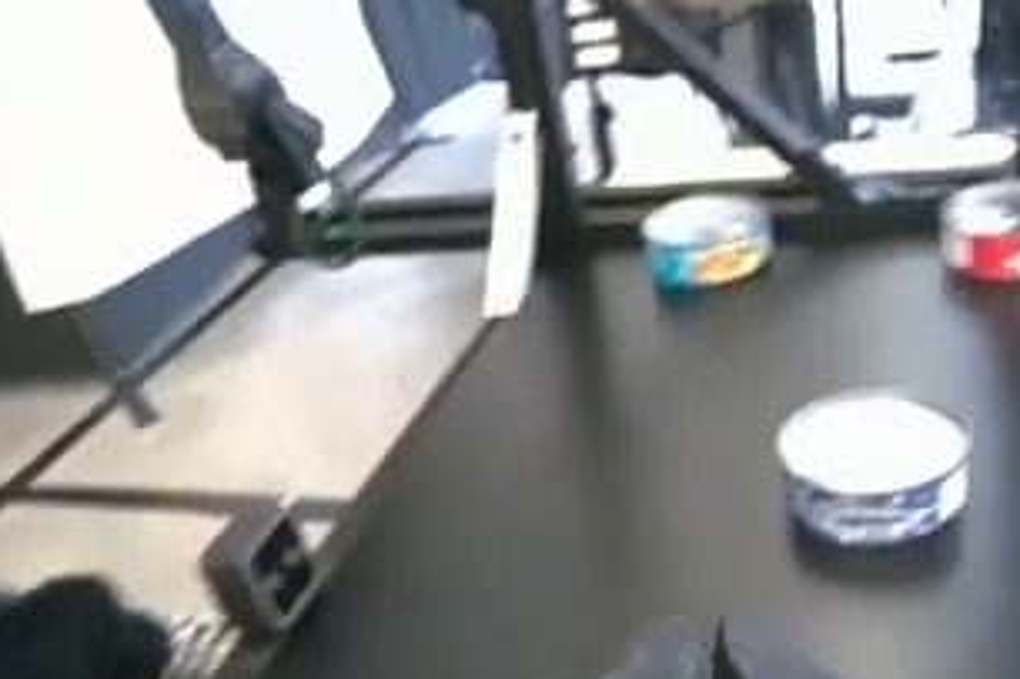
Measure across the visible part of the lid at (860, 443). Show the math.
Physical span ≈ 8.4 cm
Edge pixels: (777, 443), (968, 443)
Span in the image = 968 - 777 = 191 px
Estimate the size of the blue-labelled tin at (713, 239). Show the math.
Physical span ≈ 8.3 cm
Edge pixels: (645, 251), (771, 230)
Span in the image = √((771 - 645)² + (251 - 230)²) = 128 px
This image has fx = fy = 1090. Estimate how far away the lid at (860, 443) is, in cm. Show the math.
Distance = focal length × physical span / span in the image = 1090 × 8.4 / 191 = 47.9 cm
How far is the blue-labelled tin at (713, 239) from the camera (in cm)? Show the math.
Distance = focal length × physical span / span in the image = 1090 × 8.3 / 128 = 70.7 cm
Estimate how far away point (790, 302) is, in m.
0.671
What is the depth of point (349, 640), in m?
0.487
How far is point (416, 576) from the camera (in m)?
0.514
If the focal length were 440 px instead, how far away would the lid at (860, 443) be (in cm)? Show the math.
Distance = focal length × physical span / span in the image = 440 × 8.4 / 191 = 19.4 cm
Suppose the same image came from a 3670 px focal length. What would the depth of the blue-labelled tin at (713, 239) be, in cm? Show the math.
Distance = focal length × physical span / span in the image = 3670 × 8.3 / 128 = 238.0 cm
